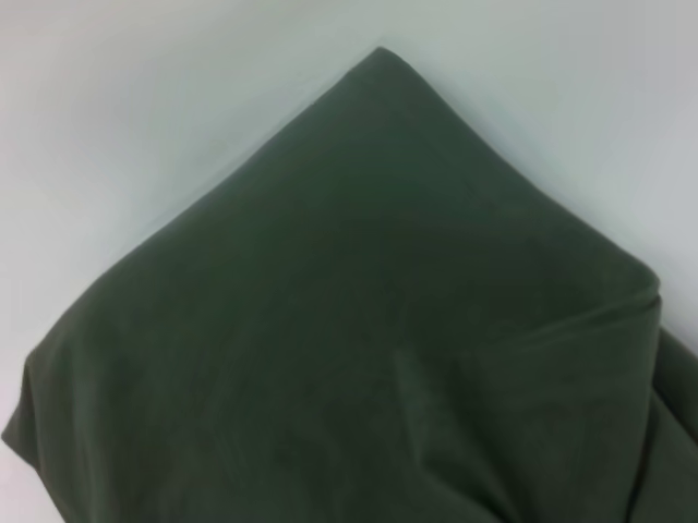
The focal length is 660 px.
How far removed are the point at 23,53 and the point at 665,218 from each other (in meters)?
0.350

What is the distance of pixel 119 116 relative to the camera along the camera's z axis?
1.156 ft

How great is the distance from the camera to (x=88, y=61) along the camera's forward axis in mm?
368

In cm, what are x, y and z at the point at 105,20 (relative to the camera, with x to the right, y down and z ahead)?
(-14.0, -13.8, 37.5)

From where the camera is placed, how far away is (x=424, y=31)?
1.069 ft

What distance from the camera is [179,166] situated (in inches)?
13.14

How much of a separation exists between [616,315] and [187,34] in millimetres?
264

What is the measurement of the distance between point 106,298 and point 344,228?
98 millimetres

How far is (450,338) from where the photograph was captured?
24.2 cm

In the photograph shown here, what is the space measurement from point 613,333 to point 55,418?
209 millimetres

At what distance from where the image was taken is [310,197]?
0.272 meters

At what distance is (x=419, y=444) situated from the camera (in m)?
0.229

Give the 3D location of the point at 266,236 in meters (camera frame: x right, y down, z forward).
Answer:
(-0.036, -0.011, 0.268)

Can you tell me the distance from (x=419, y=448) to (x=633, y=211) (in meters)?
0.134

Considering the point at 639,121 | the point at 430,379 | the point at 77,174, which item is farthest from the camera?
the point at 77,174

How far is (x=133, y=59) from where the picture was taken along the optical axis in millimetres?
362

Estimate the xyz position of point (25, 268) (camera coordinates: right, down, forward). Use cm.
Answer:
(-16.5, 0.2, 33.4)

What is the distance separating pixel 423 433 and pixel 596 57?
189 mm

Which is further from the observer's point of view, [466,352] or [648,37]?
[648,37]

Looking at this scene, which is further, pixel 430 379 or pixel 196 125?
pixel 196 125

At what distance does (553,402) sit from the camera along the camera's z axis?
0.226 m

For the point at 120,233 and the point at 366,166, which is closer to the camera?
the point at 366,166

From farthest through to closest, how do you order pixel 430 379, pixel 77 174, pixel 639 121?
pixel 77 174 → pixel 639 121 → pixel 430 379
